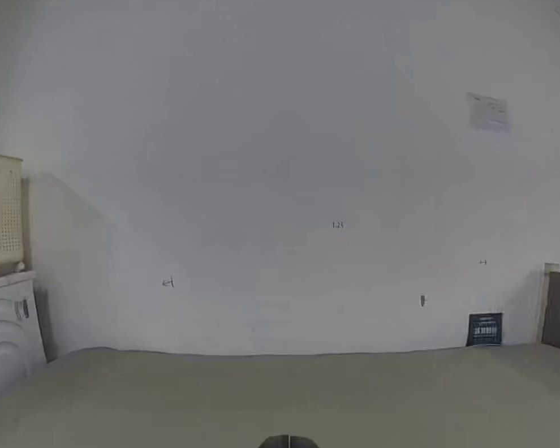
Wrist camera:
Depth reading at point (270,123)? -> 45.9 inches
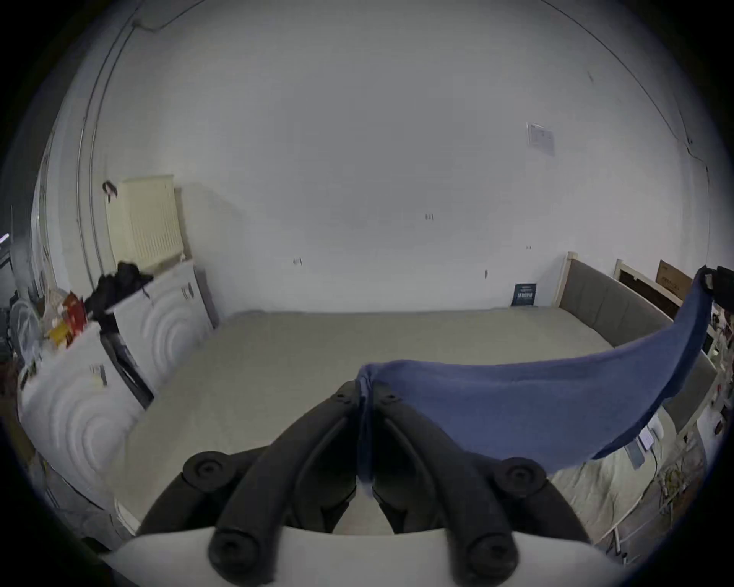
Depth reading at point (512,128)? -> 27.6 inches
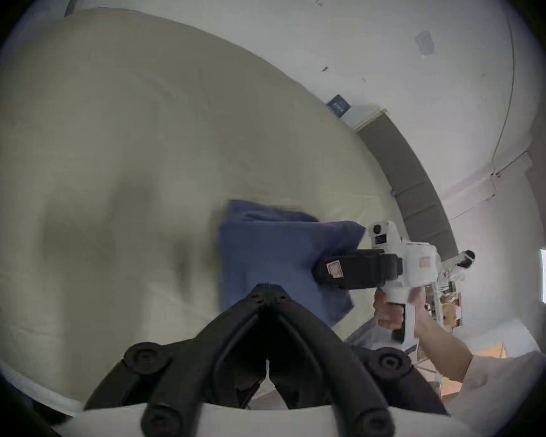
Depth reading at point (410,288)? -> 7.4 inches
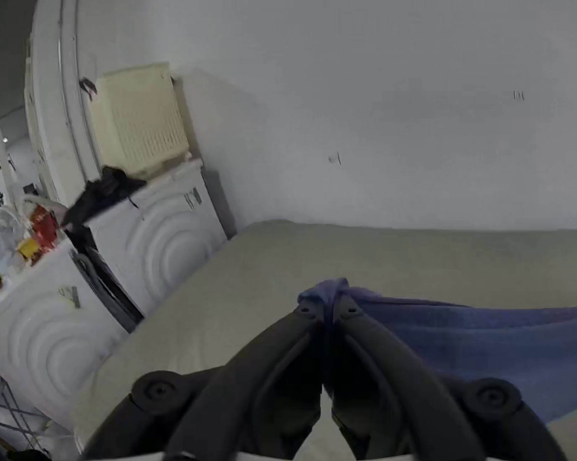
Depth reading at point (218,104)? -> 35.7 inches
